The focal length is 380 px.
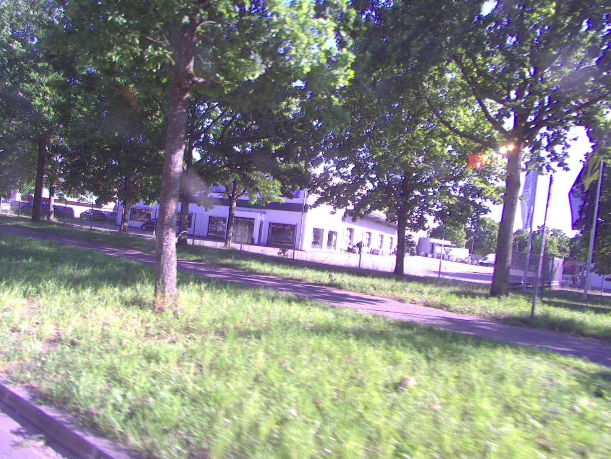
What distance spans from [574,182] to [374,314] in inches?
587

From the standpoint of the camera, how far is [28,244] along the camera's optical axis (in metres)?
11.3

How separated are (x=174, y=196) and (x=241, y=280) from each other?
14.9ft

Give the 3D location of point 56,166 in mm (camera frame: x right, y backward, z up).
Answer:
(-17586, -25760, 4253)

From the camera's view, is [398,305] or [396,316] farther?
[398,305]

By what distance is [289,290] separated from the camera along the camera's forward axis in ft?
29.3

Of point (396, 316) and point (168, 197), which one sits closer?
point (168, 197)

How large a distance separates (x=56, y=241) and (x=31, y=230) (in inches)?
183

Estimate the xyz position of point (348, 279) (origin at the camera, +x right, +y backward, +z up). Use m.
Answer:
(1.33, -11.96, -1.53)

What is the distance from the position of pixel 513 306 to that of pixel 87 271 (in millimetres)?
10242

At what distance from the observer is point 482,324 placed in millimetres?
7593

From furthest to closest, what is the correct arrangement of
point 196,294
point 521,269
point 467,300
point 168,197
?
point 521,269 > point 467,300 > point 196,294 > point 168,197

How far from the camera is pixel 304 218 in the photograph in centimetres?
3526

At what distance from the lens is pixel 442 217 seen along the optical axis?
15.9 meters

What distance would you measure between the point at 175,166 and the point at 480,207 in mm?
13490

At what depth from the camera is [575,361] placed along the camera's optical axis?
5.26 m

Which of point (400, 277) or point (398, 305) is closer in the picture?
point (398, 305)

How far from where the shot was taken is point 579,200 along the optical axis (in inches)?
678

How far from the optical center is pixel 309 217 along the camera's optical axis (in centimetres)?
3563

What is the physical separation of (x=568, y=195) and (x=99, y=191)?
24.7 m

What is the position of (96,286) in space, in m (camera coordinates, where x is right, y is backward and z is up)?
(-3.70, -6.46, -0.97)

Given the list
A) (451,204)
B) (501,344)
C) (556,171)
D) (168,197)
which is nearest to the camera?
(168,197)

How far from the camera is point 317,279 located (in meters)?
11.1
